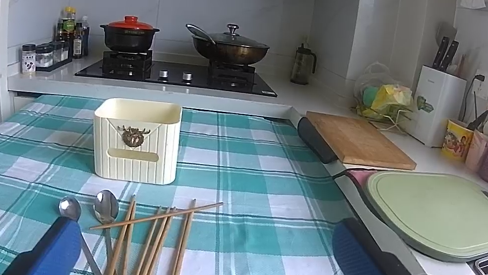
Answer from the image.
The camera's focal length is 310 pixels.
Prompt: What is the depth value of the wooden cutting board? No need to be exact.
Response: about 69 centimetres

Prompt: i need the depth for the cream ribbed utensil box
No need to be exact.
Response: about 53 centimetres

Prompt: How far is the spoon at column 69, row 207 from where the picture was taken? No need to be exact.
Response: about 44 centimetres

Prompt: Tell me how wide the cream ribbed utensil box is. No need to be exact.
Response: about 16 centimetres

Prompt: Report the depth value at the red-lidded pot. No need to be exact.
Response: about 115 centimetres

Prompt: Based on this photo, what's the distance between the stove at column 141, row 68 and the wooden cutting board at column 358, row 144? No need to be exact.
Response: about 86 centimetres

